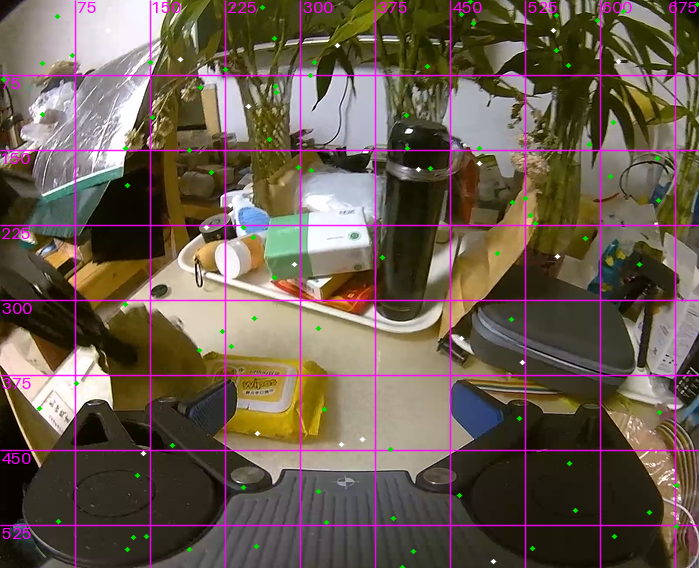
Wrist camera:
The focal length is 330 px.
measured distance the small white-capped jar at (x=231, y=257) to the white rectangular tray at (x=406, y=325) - 25.5 centimetres
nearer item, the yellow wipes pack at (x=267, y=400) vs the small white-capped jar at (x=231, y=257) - the yellow wipes pack
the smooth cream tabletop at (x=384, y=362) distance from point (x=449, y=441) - 12.1 centimetres
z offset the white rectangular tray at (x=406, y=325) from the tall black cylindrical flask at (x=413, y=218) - 7.4 centimetres
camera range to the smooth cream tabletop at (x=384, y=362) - 37.6 centimetres
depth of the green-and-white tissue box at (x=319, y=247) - 39.3 centimetres
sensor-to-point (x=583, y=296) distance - 33.8 centimetres
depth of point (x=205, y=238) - 51.2 centimetres
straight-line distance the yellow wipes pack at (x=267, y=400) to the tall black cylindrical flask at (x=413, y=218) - 23.1 centimetres
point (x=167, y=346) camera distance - 25.7 centimetres
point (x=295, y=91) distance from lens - 95.1 centimetres
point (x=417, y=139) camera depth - 27.2 centimetres
